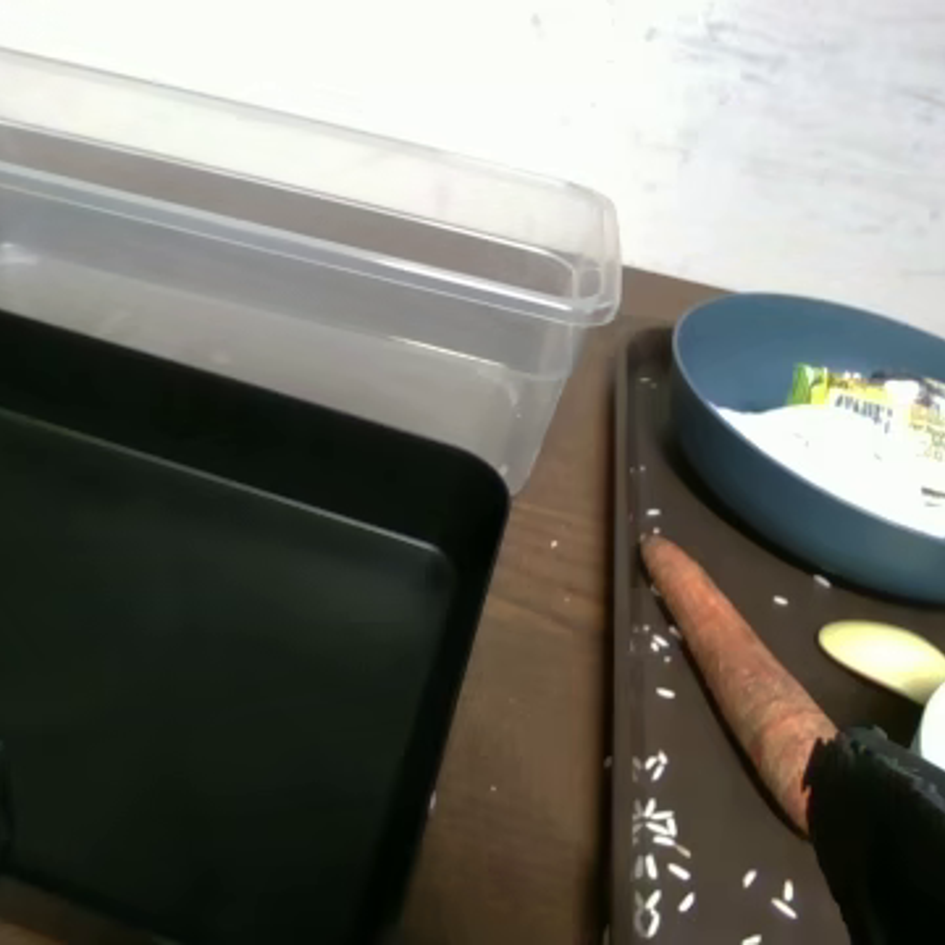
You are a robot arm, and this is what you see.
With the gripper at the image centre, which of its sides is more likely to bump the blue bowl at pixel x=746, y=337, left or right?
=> right
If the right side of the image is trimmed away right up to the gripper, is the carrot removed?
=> yes
